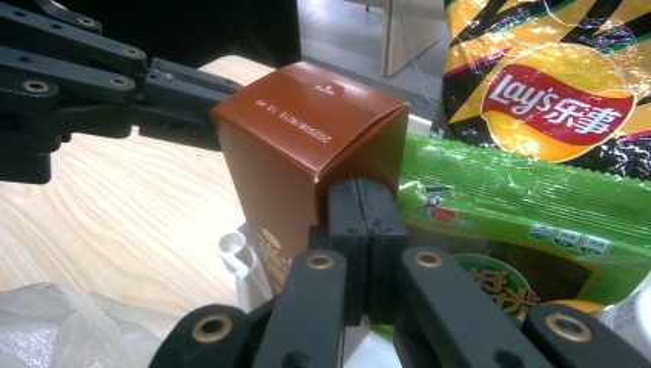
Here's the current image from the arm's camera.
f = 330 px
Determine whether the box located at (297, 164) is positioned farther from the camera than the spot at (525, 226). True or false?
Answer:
False
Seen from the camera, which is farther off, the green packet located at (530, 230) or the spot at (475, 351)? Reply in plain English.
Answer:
The green packet located at (530, 230) is more distant.
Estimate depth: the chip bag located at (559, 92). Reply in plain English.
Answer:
Roughly 15.7cm.
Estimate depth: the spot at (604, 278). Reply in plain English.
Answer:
I'd estimate 13.7cm.
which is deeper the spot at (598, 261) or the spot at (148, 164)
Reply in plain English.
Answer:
I think the spot at (148, 164).
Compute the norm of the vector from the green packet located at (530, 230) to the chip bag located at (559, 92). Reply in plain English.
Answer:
That's roughly 6.9cm.
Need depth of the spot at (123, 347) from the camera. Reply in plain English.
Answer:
The depth is 14.3cm.
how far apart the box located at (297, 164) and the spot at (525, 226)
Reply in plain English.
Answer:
They're about 11.4cm apart.
